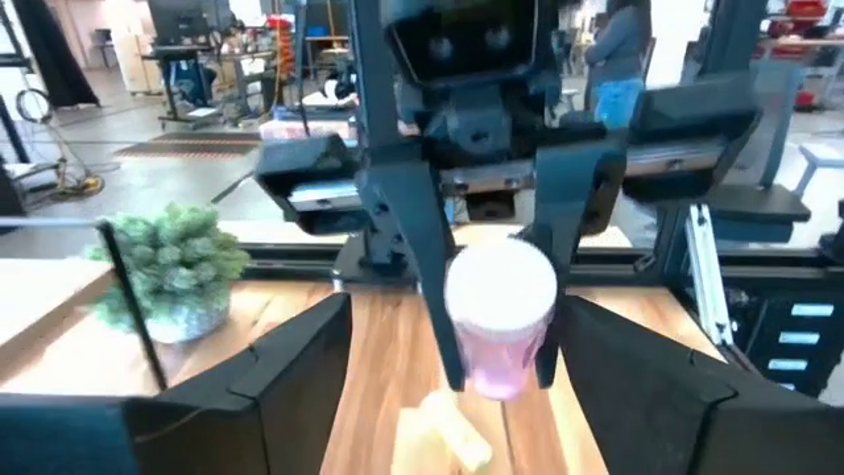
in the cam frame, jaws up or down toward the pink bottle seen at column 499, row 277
up
